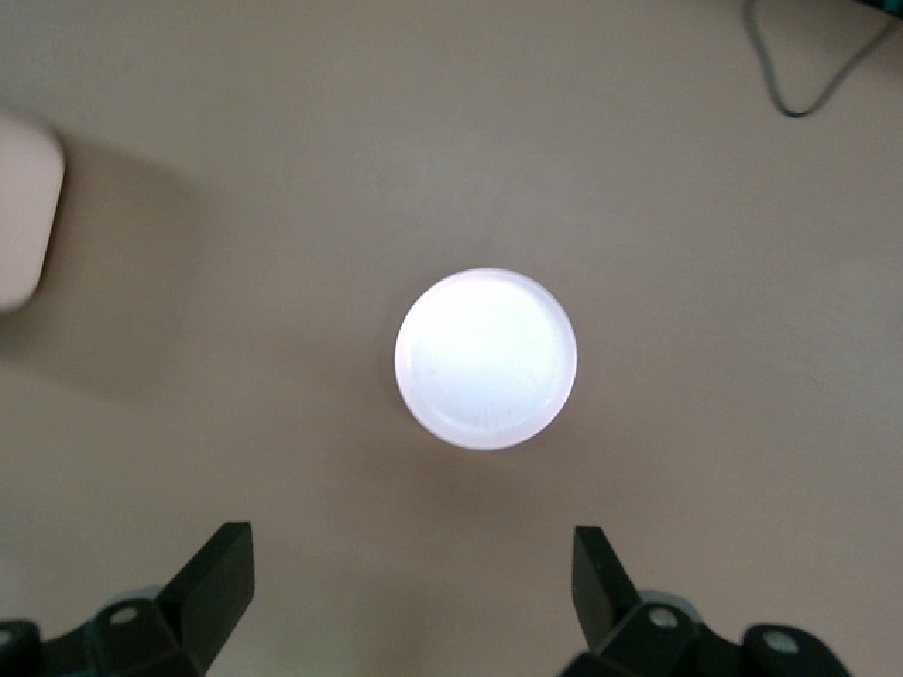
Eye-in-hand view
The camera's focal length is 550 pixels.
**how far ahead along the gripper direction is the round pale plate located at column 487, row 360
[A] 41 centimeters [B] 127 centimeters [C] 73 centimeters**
A

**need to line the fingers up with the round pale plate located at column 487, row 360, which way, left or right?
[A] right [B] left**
A

